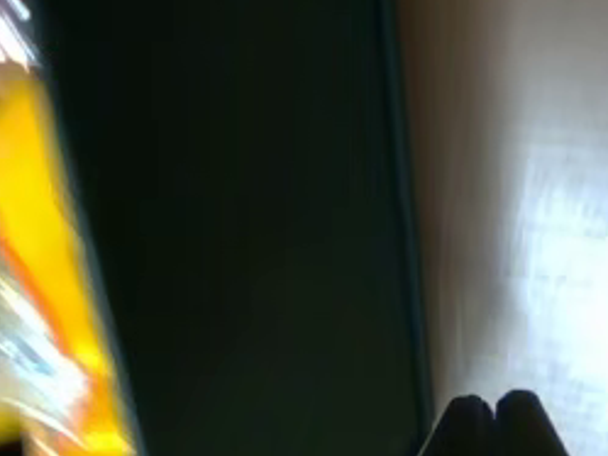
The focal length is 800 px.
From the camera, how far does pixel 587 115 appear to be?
0.455 feet

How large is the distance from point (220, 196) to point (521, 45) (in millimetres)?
64

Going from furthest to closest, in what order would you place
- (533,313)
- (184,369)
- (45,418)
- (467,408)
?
(533,313) > (45,418) > (184,369) > (467,408)

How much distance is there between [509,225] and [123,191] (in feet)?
0.275

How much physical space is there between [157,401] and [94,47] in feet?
0.151

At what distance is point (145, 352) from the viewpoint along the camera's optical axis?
0.353ft

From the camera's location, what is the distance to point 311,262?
0.136m

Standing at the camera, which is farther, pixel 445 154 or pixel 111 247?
pixel 445 154

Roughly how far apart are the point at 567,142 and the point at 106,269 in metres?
0.086

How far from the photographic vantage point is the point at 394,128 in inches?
6.09

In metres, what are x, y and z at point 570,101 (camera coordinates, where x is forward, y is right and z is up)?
(0.139, 0.049, 0.023)

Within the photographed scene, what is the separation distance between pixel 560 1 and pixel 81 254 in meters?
0.089

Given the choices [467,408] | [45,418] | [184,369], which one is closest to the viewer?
[467,408]

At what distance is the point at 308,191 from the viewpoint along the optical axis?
13.2cm

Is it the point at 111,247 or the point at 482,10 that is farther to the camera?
the point at 482,10

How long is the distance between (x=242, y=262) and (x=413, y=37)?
6.0cm

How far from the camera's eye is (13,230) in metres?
0.123

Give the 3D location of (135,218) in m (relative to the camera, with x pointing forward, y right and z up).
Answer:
(0.103, -0.019, 0.001)

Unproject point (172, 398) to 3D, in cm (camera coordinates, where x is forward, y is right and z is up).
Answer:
(11.3, -1.6, -2.2)

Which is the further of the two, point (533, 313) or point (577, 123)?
point (533, 313)

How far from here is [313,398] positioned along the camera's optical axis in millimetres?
142

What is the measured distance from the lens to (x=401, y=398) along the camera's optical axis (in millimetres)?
171

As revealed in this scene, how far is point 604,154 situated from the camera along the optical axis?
0.459ft
